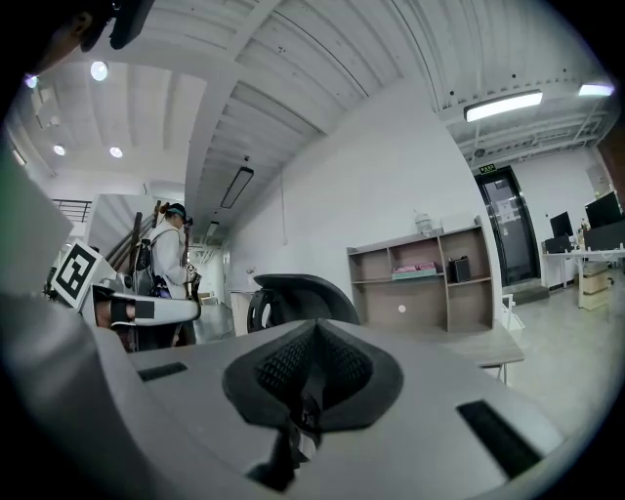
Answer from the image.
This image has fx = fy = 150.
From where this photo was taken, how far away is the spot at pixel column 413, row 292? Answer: 0.86 metres
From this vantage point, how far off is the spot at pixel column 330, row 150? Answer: 1.44 metres
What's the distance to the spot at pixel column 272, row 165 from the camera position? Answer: 2.08 metres
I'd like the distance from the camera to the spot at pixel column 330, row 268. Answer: 1.35 metres
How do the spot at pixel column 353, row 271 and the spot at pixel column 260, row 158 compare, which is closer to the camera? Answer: The spot at pixel column 353, row 271
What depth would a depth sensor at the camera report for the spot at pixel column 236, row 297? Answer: 1.84 metres
